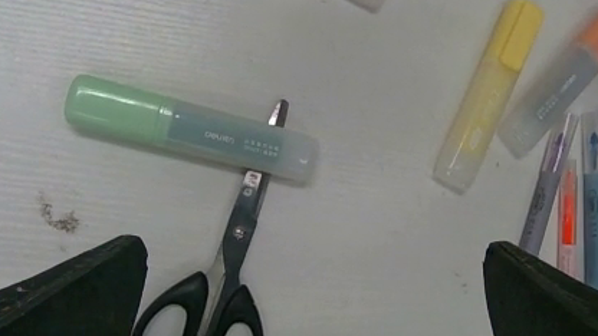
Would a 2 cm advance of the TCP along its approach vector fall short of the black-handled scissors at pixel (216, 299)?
Yes
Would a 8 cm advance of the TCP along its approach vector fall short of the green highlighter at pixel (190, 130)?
Yes
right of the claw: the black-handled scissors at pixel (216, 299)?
No
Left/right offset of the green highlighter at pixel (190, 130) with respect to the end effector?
Close to 6.0 cm left.
